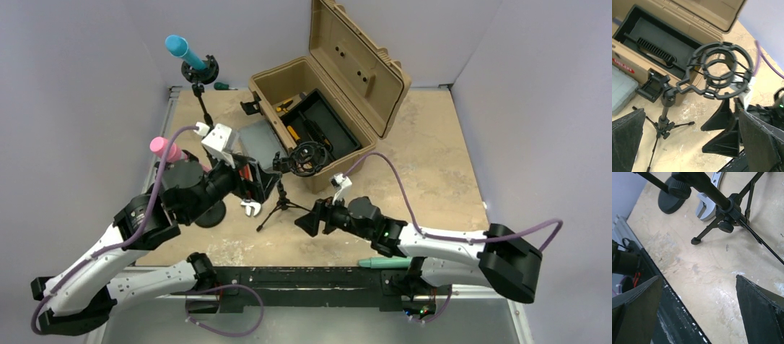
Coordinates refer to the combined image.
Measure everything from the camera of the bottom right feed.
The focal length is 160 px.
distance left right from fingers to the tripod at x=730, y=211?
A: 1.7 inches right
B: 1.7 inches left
A

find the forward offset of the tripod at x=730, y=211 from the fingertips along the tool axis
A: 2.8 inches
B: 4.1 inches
B

